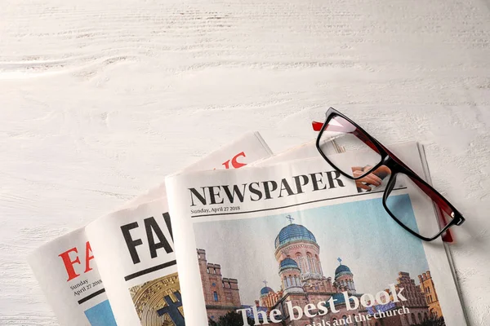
I'd like the real length of the eyeglasses, please. (in metres) Format: JSON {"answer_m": 0.148}
